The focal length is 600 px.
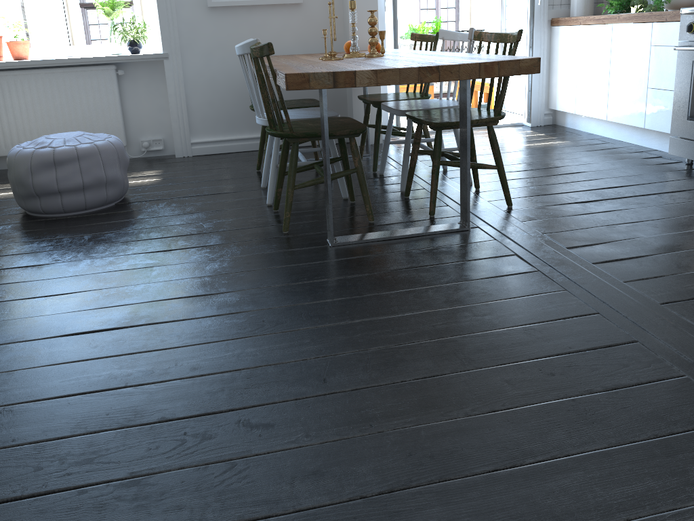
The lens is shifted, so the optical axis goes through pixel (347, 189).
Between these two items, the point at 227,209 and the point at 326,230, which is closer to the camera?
the point at 326,230

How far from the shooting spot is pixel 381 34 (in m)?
3.29

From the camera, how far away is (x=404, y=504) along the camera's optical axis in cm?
111

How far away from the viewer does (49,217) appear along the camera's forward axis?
309 centimetres

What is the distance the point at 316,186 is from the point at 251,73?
0.78 metres

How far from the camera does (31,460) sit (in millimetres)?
1273

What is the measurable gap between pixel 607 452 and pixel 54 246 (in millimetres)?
2333

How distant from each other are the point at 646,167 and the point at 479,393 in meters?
2.58

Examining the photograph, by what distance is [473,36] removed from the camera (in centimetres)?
311

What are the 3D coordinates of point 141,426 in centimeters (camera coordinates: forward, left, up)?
(137, 47, -54)

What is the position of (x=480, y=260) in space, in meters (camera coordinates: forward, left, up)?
(2.25, -0.50, -0.27)

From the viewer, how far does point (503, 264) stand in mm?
2196

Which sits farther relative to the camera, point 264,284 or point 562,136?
point 562,136

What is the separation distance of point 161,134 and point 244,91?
2.36ft

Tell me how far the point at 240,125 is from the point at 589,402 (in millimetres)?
3606

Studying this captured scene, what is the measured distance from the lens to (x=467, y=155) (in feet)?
8.17

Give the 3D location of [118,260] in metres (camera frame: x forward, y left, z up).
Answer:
(2.42, 0.93, -0.29)

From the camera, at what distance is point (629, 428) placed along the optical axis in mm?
1282

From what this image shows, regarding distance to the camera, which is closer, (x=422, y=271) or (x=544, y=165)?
(x=422, y=271)

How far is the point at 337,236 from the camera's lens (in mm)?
2584

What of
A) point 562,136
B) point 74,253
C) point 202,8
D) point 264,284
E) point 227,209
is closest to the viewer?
point 264,284

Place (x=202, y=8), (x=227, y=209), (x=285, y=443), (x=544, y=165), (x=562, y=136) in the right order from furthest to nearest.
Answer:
(x=562, y=136) > (x=202, y=8) > (x=544, y=165) > (x=227, y=209) > (x=285, y=443)

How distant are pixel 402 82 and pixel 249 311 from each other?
39.8 inches
